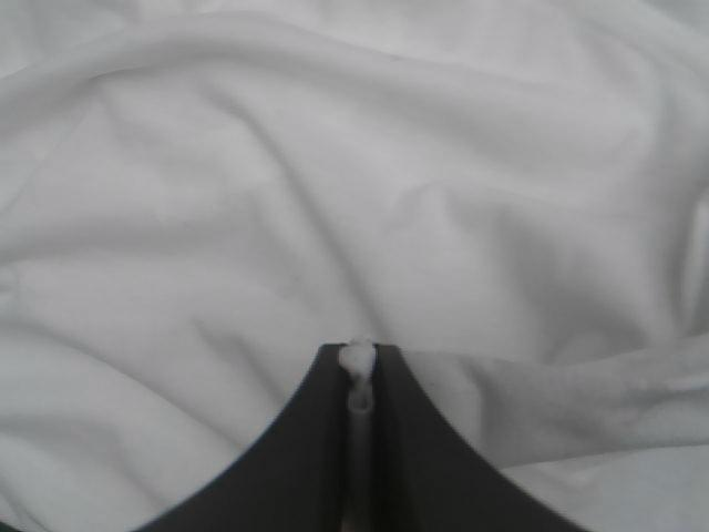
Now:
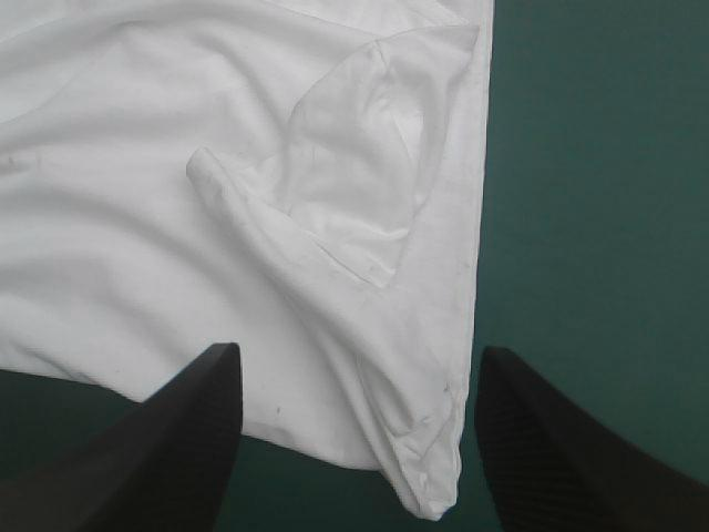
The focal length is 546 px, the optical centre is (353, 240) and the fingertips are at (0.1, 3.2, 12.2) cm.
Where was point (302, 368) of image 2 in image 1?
out of view
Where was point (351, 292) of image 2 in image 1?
out of view
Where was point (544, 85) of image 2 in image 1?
out of view
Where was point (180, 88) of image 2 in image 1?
[185, 181]
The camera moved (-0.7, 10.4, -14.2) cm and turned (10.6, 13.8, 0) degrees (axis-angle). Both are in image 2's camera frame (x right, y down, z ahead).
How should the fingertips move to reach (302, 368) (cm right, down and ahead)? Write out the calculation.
Same point in image 1: out of view, so can't triangulate
Depth by eye ~ 31.1 cm
Right of the camera = (x - centre x) * depth / focal length = (302 - 353) * 31.1 / 546 = -2.9 cm
Down from the camera = (y - centre y) * depth / focal length = (368 - 240) * 31.1 / 546 = 7.3 cm
From the fingertips = (right, down, depth) - fingertips = (-2.9, 7.3, 31.1) - (0.1, 3.2, 12.2) = (-3.0, 4.1, 18.9) cm
Between the fingers? no
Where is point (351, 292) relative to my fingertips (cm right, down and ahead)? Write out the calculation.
Same point in image 1: out of view, so can't triangulate
Depth by eye ~ 30.5 cm
Right of the camera = (x - centre x) * depth / focal length = (351 - 353) * 30.5 / 546 = -0.1 cm
Down from the camera = (y - centre y) * depth / focal length = (292 - 240) * 30.5 / 546 = 2.9 cm
From the fingertips = (right, down, depth) - fingertips = (-0.1, 2.9, 30.5) - (0.1, 3.2, 12.2) = (-0.2, -0.3, 18.3) cm
Between the fingers? no
